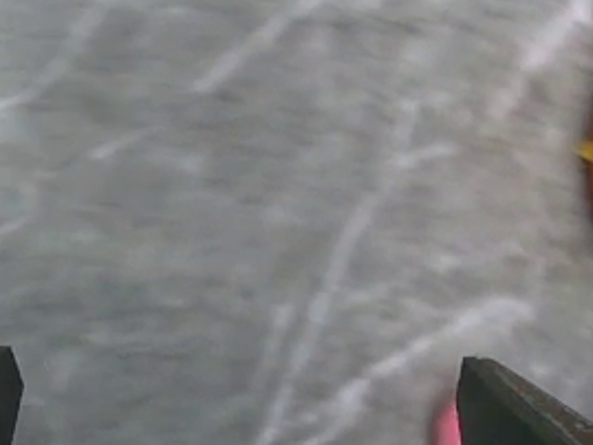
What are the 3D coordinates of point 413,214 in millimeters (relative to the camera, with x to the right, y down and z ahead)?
(46, -3, 345)

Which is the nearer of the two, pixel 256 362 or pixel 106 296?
pixel 106 296

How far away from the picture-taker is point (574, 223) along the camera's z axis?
0.377 metres

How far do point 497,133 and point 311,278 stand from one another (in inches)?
4.00

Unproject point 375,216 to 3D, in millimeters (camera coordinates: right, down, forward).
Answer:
(31, -2, 338)

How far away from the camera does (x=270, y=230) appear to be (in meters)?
0.320

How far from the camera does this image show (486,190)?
359mm

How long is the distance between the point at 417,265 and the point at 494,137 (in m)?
0.063

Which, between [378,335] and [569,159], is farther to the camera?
[569,159]

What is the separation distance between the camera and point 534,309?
36.9cm

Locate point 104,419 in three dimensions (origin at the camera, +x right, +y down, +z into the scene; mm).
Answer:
(-67, 69, 296)

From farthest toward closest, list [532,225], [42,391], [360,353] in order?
1. [532,225]
2. [360,353]
3. [42,391]

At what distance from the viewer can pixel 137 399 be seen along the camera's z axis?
0.987 feet

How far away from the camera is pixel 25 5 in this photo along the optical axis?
285 mm

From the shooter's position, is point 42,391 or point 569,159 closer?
point 42,391

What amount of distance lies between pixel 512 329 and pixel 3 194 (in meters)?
0.212

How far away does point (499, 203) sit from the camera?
0.361 metres

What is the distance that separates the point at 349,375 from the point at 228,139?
10.2 centimetres

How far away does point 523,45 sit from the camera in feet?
1.200

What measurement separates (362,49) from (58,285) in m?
0.145

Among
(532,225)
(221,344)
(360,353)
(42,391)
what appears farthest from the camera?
(532,225)

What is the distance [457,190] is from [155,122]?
12.7 cm

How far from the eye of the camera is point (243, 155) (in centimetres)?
31.6
